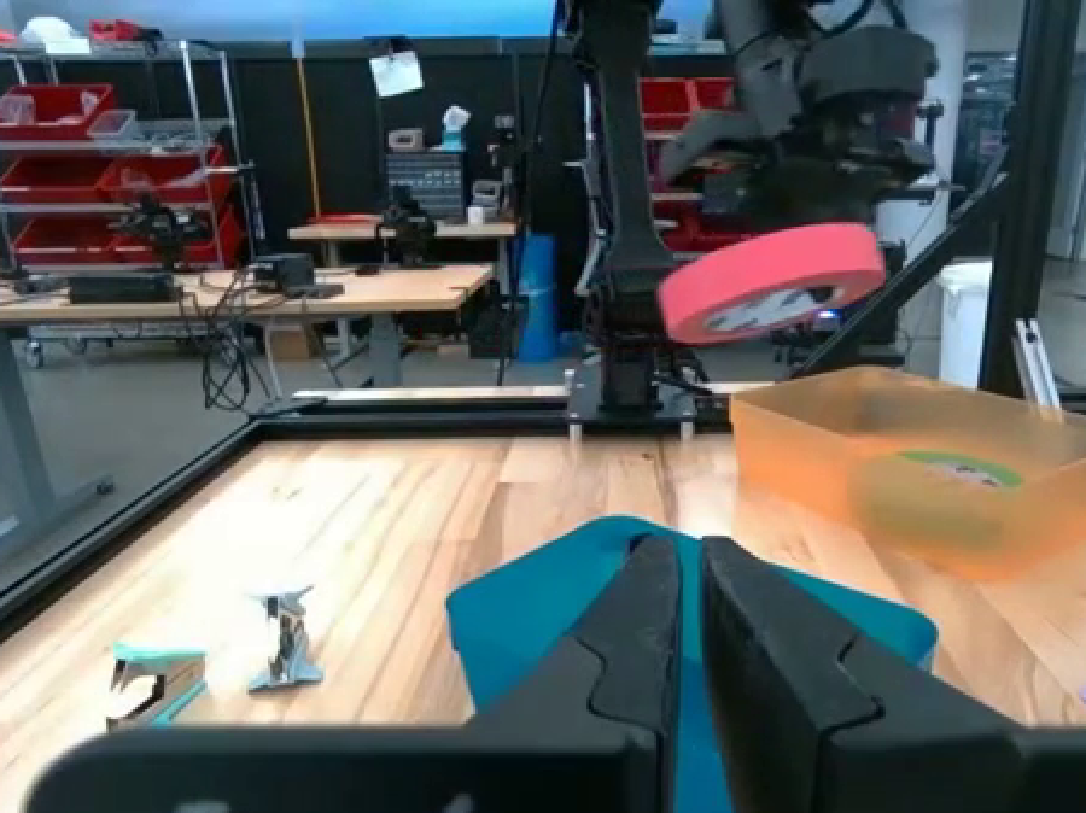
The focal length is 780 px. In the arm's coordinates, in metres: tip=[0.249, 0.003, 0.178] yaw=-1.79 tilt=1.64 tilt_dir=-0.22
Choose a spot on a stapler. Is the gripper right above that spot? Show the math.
Stapler: pixel (158, 674)
Where the gripper would land: below the image
Offset right in the image ≈ -0.255 m
Offset up in the image ≈ 0.254 m
Image right, in the arm's axes = (cos(yaw), sin(yaw)) = (cos(-1.79), sin(-1.79)) = (-0.217, -0.976)
Image up, in the arm's axes = (-sin(yaw), cos(yaw)) = (0.976, -0.217)
Move = offset right × image right + offset up × image up = -0.255 × (-0.217, -0.976) + 0.254 × (0.976, -0.217) = (0.303, 0.194) m
Target = tip + move = (0.249, 0.003) + (0.303, 0.194) = (0.552, 0.197) m
Length of the move = √(0.303² + 0.194²) = 0.360 m
Lined up (within 0.02 m)? 0.360 ≥ 0.02, so no
